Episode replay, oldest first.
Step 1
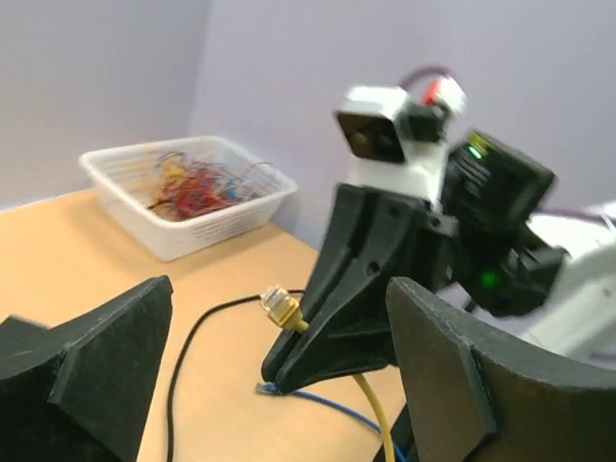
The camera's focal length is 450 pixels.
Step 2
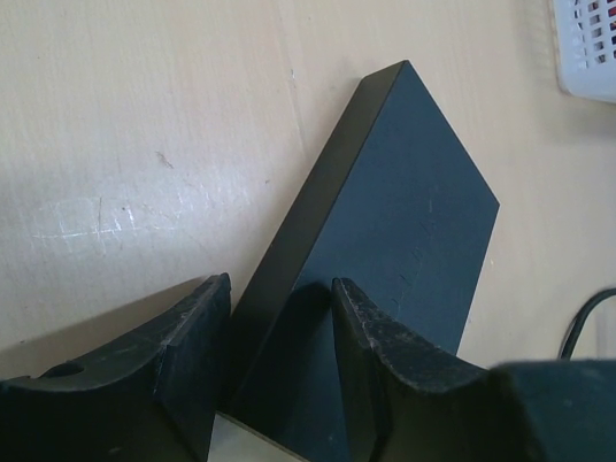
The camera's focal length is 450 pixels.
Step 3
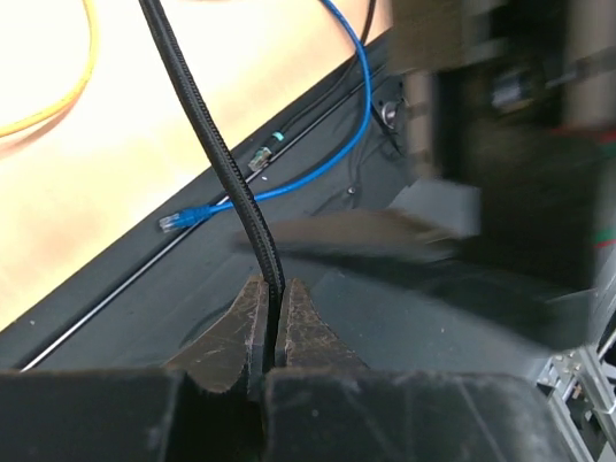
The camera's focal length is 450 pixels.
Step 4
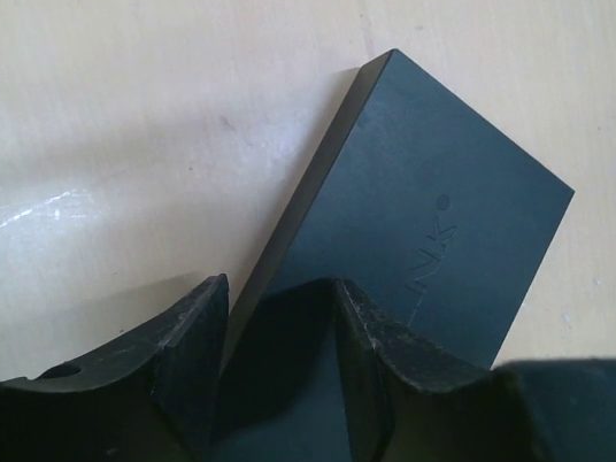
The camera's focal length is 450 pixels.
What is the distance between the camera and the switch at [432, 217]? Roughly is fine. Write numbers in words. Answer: One hundred fifty-eight millimetres.
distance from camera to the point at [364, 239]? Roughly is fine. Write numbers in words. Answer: One hundred fifty millimetres.
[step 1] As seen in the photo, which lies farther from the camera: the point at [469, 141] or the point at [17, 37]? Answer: The point at [17, 37].
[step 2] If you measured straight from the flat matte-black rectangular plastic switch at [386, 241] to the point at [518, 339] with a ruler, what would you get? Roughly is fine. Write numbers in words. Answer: One hundred eighty-five millimetres.
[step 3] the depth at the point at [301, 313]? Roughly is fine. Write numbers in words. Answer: One hundred eight millimetres.
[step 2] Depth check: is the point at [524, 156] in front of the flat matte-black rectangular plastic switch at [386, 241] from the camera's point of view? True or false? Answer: False.
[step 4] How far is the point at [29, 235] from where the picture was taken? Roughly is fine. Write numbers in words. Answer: One hundred thirty-eight millimetres.
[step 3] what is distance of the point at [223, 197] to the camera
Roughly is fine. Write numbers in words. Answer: Four hundred five millimetres.
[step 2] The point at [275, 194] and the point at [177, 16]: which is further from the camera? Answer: The point at [275, 194].
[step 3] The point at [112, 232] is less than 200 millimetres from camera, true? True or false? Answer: False.
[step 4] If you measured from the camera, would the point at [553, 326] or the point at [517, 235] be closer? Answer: The point at [517, 235].
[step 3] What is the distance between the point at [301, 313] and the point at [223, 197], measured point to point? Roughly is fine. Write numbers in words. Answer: Three hundred ten millimetres.
